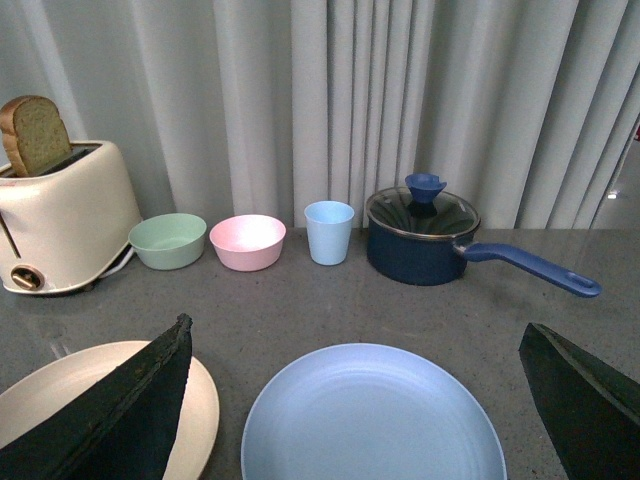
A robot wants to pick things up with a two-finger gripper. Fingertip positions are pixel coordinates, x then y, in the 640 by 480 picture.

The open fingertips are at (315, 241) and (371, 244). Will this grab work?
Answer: No

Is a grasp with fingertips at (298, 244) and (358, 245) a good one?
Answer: No

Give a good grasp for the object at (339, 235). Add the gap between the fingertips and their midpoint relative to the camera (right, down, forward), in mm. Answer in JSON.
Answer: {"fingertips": [[301, 237], [356, 238]], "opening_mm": 81, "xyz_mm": [13, -11, 593]}

